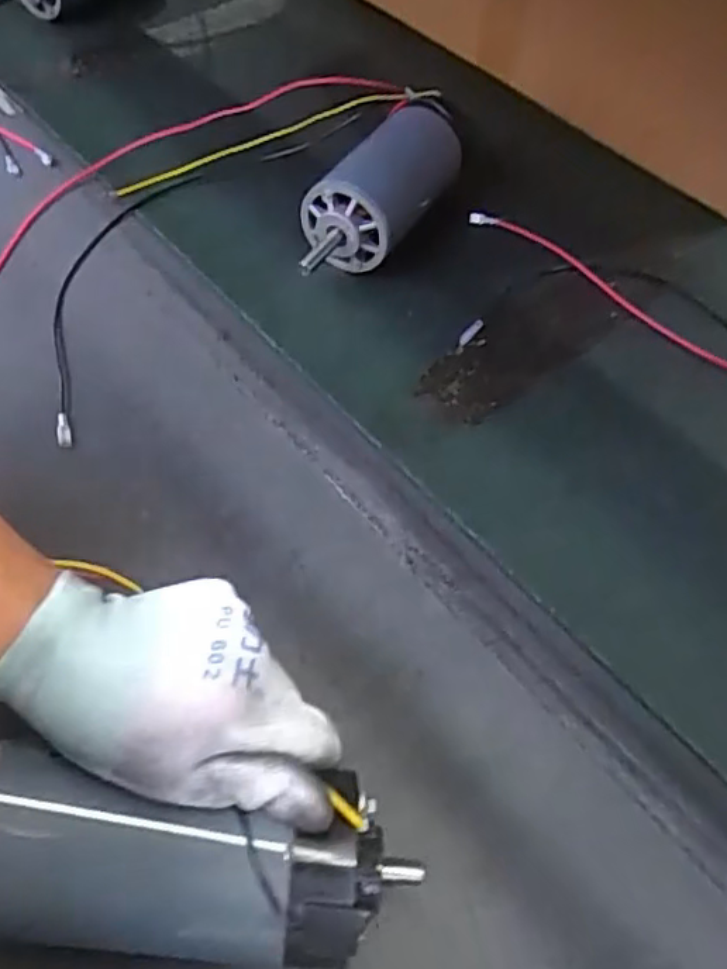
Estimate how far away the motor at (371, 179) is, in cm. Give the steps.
Edge pixels: (301, 269), (449, 122)
Actual size ≈ 16.5 cm
Size in pixels = √((449 − 301)² + (269 − 122)²) = 209 px
Focal length ≈ 810 px
Distance from the camera = focal length × actual size ÷ size in pixels = 810 × 16.5 ÷ 209 = 63.9 cm
